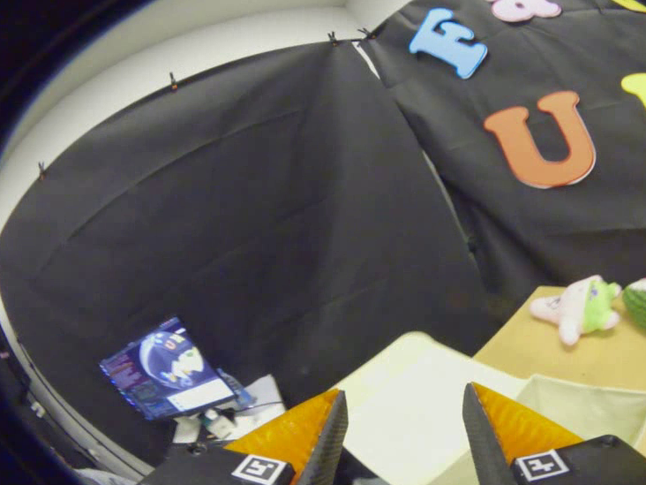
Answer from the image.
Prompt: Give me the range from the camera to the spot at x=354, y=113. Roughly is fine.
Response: Around 938 mm.

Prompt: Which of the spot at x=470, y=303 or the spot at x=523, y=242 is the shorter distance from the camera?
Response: The spot at x=523, y=242 is closer.

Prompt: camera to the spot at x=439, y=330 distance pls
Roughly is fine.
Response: About 953 mm from the camera.

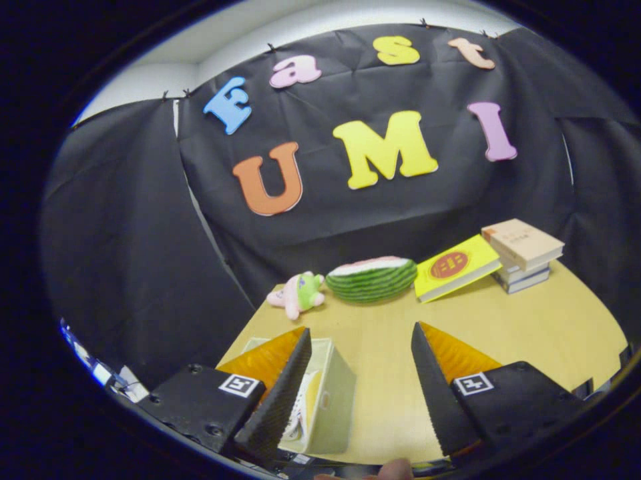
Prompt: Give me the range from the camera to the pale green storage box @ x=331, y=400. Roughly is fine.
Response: Around 256 mm.

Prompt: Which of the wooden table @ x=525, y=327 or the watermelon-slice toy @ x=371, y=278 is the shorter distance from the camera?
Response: The wooden table is closer.

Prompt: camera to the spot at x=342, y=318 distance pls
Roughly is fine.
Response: About 633 mm from the camera.

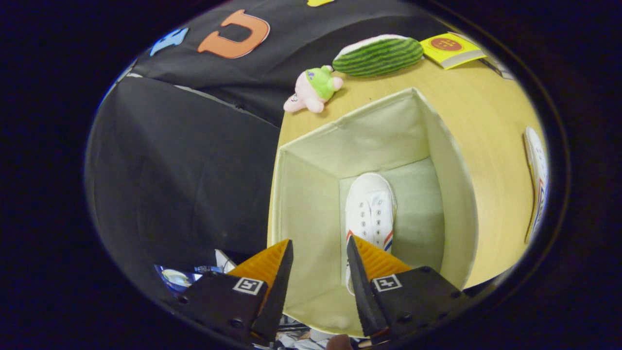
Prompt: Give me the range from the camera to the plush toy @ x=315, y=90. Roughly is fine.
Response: Around 402 mm.

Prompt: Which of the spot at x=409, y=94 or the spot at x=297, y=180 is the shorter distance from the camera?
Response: The spot at x=409, y=94 is closer.

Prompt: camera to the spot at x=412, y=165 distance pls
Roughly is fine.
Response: About 243 mm from the camera.

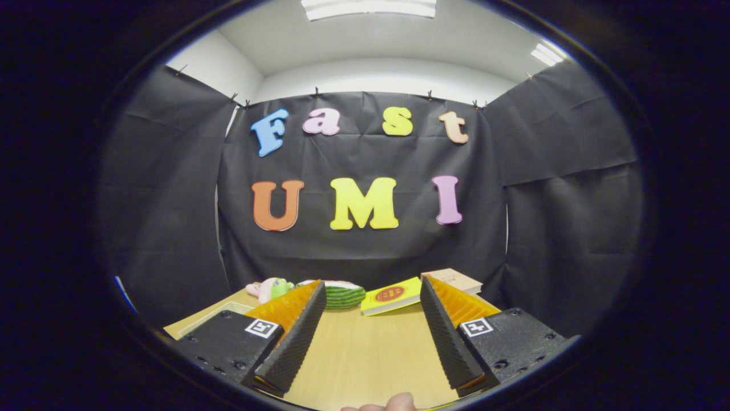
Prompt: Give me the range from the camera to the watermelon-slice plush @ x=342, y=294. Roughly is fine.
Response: Around 623 mm.

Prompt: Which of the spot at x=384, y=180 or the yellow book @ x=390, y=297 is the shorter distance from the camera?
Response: The yellow book @ x=390, y=297 is closer.

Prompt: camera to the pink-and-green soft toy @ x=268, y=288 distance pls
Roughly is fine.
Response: About 605 mm from the camera.

